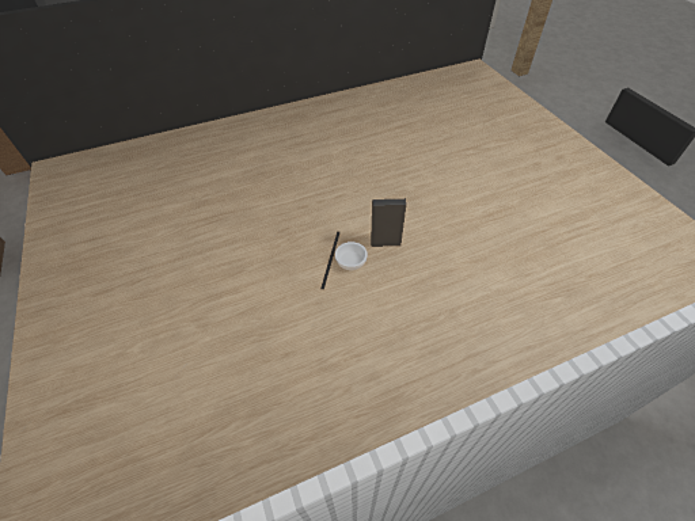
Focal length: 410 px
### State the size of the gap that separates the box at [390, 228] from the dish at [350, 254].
roughly 28 millimeters

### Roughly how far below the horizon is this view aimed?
roughly 51°

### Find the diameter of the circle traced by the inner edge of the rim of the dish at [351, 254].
roughly 68 millimeters

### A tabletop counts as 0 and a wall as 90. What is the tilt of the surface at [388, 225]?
roughly 90°

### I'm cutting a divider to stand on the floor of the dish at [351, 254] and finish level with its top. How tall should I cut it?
roughly 23 millimeters

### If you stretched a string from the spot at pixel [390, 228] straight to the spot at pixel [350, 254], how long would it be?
roughly 117 millimeters

